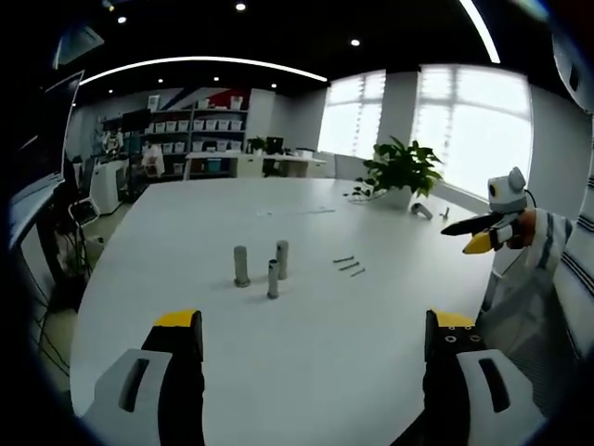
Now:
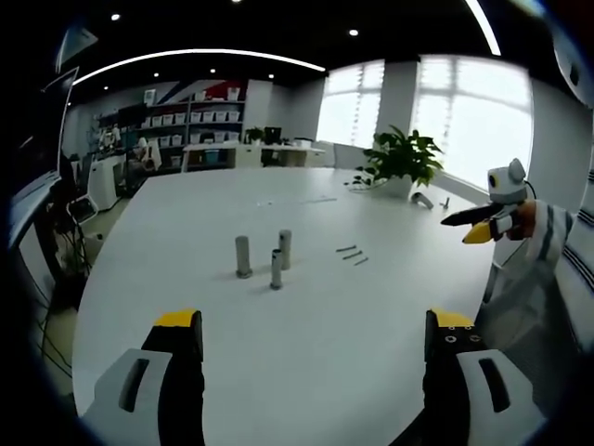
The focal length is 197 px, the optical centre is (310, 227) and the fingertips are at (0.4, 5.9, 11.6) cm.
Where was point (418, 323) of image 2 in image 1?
[416, 332]
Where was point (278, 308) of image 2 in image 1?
[277, 316]
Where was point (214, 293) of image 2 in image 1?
[213, 300]
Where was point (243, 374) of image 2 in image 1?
[239, 379]
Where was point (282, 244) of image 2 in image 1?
[279, 255]
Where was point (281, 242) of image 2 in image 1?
[278, 252]
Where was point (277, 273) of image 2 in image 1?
[274, 283]
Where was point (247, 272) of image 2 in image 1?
[245, 281]
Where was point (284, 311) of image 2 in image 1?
[280, 320]
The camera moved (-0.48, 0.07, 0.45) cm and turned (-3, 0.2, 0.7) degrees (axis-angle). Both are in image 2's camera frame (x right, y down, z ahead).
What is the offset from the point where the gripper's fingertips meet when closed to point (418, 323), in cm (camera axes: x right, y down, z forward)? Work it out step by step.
Match in image 1: (416, 332)
Lens distortion: too large to triangulate
Estimated depth ~ 23.5 cm
Right of the camera ~ 16.0 cm
Down from the camera ~ 14.3 cm
Offset = (right, down, depth) - fingertips = (16.0, 14.3, 23.5) - (0.4, 5.9, 11.6) = (15.6, 8.4, 11.9) cm
Would the fingertips close on that exact spot? no
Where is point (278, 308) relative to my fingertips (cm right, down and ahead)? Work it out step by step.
Match in image 1: (277, 316)
Lens distortion: small
Corrected for the turn = (277, 316) rotated by (3, -0.2, -0.7) degrees = (278, 304)
Shift in y = 304 - 308 = -4 px, too small to triangulate
Estimated depth ~ 24.4 cm
Right of the camera ~ -4.2 cm
Down from the camera ~ 10.8 cm
Offset = (right, down, depth) - fingertips = (-4.2, 10.8, 24.4) - (0.4, 5.9, 11.6) = (-4.6, 4.9, 12.8) cm
Would the fingertips close on that exact spot? no
